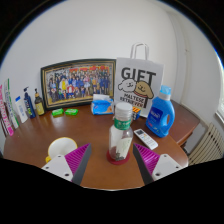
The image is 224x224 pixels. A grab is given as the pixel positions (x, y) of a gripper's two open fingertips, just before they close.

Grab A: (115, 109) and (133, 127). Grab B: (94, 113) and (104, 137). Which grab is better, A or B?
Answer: A

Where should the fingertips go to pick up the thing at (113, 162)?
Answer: [[104, 116], [140, 122]]

